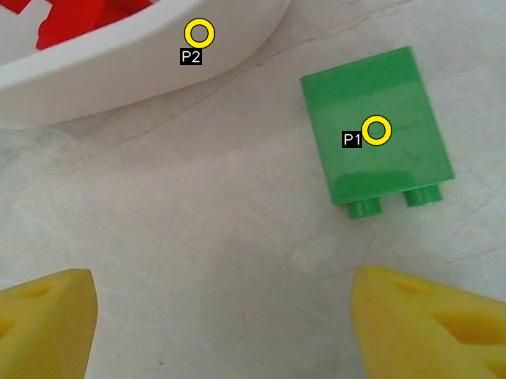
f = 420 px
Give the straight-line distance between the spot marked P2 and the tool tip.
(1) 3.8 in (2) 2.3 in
2
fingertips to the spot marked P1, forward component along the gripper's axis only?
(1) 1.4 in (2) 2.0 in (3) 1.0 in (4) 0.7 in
1
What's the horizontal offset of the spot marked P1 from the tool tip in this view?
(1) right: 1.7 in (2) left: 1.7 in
1
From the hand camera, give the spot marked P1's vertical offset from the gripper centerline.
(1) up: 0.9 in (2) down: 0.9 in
1
